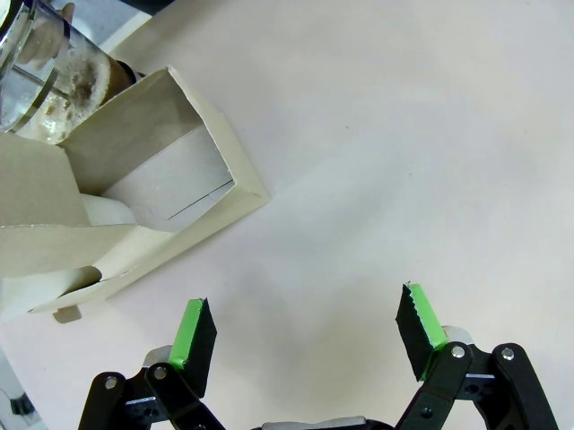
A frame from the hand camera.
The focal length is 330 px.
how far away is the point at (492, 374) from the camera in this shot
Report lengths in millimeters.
80 millimeters

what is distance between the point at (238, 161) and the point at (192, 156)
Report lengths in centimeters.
6.9 centimeters

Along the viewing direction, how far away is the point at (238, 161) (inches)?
8.2 inches

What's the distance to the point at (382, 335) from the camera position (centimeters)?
22.7 centimeters

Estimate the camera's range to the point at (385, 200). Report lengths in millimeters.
234 millimeters

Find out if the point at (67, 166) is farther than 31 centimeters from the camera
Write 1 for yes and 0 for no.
0

